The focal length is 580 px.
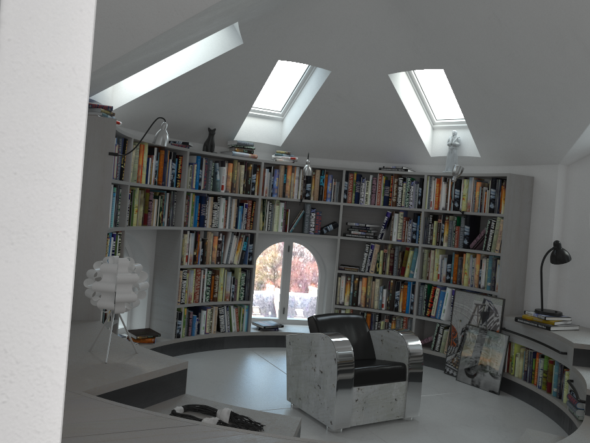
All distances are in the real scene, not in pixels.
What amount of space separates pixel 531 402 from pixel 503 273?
1182 millimetres

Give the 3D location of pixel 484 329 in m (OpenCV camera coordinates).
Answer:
(1.82, 1.04, 5.54)

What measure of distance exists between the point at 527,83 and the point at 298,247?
29.1 metres

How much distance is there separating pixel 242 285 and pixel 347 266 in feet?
3.98

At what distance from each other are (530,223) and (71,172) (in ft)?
17.5

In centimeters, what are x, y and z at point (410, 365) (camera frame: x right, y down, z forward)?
(88, 109, 439)

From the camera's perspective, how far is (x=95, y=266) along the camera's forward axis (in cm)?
306

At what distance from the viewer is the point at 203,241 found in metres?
5.96

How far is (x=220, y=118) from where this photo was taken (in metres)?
5.91

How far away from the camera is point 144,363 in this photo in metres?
2.98

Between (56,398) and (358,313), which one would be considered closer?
(56,398)

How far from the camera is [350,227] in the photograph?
6.77 meters

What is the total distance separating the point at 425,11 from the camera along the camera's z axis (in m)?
4.67

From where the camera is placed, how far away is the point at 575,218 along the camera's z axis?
537 cm

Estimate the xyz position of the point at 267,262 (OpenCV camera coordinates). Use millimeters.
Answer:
(-1591, 2348, 32909)

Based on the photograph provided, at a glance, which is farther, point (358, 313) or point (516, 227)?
point (358, 313)

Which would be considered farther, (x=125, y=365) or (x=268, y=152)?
(x=268, y=152)

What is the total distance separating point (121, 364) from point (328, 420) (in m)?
1.74

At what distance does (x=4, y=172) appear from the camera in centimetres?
105

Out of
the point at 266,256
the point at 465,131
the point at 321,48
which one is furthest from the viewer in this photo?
the point at 266,256

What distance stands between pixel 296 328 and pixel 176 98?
9.79ft

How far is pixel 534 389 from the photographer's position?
16.5 ft

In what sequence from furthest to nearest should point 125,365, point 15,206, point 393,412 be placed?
point 393,412
point 125,365
point 15,206
